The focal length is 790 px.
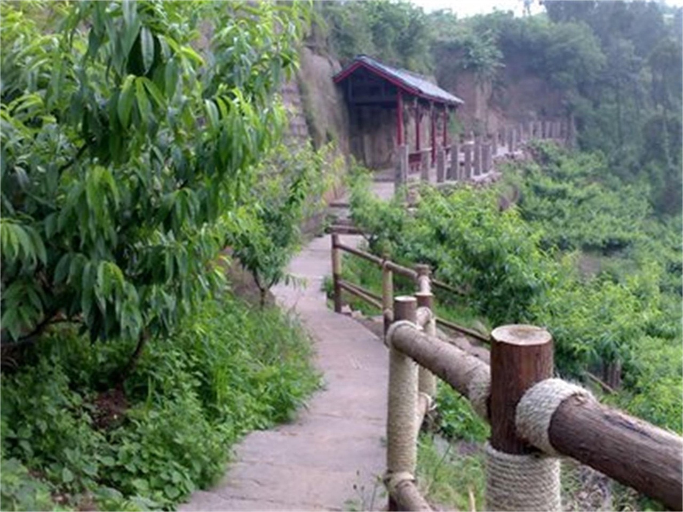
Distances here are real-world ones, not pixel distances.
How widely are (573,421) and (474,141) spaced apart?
17.6 m

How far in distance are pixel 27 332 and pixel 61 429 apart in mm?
503

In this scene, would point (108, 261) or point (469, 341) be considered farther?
point (469, 341)

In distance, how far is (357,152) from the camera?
17.2 m

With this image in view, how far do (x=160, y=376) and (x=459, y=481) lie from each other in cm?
145

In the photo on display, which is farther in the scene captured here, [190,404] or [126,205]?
[190,404]

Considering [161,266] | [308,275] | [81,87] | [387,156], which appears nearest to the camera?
[81,87]

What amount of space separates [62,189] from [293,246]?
373 centimetres

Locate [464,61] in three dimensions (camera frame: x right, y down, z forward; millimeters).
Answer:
(3812, -6029, 24469)

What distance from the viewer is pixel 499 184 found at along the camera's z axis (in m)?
16.3

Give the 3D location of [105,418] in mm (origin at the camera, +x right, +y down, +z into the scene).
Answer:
(-995, 686, 3334)

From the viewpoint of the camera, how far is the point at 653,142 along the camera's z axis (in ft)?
81.7

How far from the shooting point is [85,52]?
2.26 m

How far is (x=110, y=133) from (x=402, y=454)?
1260 mm

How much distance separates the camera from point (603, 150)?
87.0 ft

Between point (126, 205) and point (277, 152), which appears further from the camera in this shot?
point (277, 152)

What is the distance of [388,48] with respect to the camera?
19.3m

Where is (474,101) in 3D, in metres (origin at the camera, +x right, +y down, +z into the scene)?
(4.29, -5.01, 25.53)

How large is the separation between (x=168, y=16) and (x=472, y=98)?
24.2 meters

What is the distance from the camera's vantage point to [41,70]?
8.29 ft

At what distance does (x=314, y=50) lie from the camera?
629 inches

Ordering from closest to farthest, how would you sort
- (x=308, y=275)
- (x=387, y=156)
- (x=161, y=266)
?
(x=161, y=266)
(x=308, y=275)
(x=387, y=156)

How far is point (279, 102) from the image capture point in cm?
307
